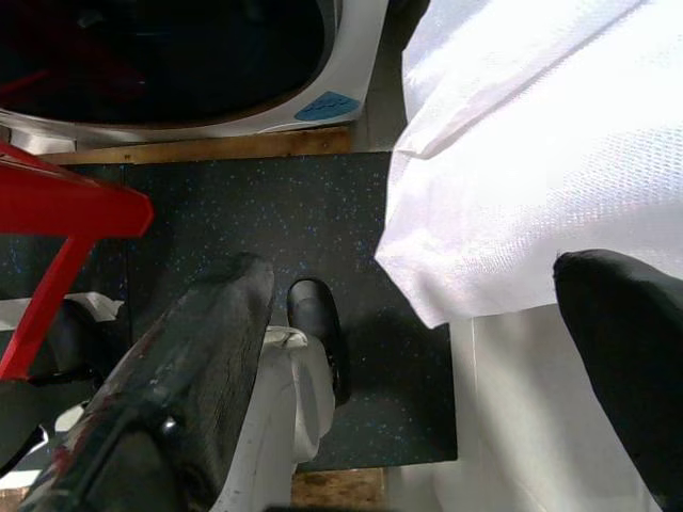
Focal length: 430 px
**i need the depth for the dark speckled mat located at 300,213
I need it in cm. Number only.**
63.9

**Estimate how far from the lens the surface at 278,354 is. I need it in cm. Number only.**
27.9

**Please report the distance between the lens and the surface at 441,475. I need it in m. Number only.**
0.722

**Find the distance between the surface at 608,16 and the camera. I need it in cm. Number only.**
11.7

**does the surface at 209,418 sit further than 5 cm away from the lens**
yes

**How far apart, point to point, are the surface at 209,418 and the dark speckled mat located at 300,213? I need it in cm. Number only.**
58.3

